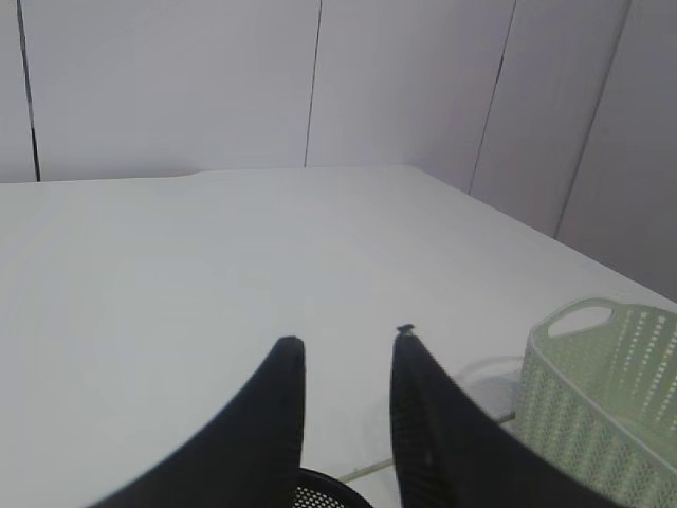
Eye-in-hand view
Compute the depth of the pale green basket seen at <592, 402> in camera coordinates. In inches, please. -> Maybe 10.8 in.
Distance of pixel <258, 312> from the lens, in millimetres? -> Pixel <258, 312> sits about 475 mm away.
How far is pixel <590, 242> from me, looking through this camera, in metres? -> It's roughly 1.177 m from the lens.
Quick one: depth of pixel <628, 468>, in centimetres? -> That's 25.9 cm.
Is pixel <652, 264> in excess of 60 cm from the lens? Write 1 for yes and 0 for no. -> 1
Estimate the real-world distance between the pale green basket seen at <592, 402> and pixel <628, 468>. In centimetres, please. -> Close to 3.3 cm.
